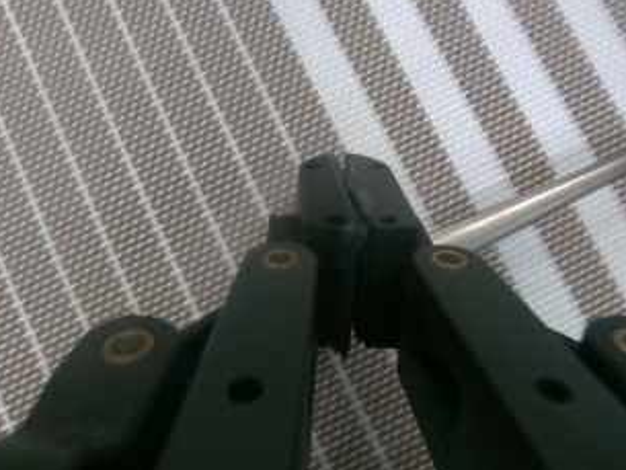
Question: depth from camera for the metal spoon at pixel column 575, row 185
Answer in centimeters. Answer in a sentence.
Answer: The camera is 11.3 cm from the metal spoon at pixel column 575, row 185.

Question: what is distance of the surface at column 452, row 397 to the camera
Answer in centimeters. Answer in a sentence.
Answer: That's 7.0 cm.

Question: From this vantage point, how far off is the surface at column 512, row 310 (centimeters)? Tell me briefly.
Answer: About 6.5 cm.

